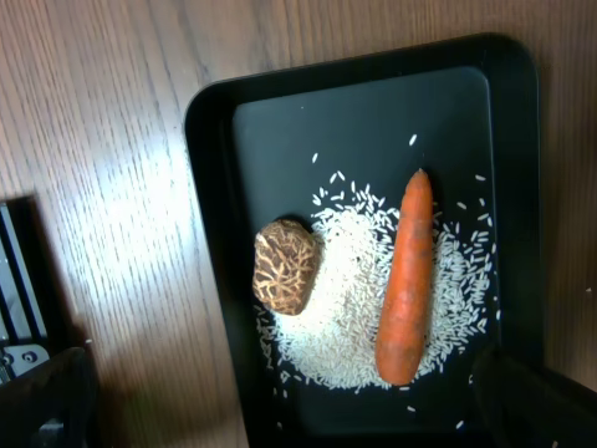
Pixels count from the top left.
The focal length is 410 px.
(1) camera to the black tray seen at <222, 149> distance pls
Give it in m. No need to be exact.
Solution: The black tray seen at <222, 149> sits about 0.26 m away.
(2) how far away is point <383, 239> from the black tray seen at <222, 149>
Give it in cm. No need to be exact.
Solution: Somewhere around 12 cm.
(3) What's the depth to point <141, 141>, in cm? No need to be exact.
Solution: 27 cm.
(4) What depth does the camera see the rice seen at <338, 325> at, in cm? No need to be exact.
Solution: The depth is 28 cm.
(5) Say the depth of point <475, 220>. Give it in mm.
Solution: 257 mm.
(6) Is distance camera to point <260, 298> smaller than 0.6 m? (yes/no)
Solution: yes
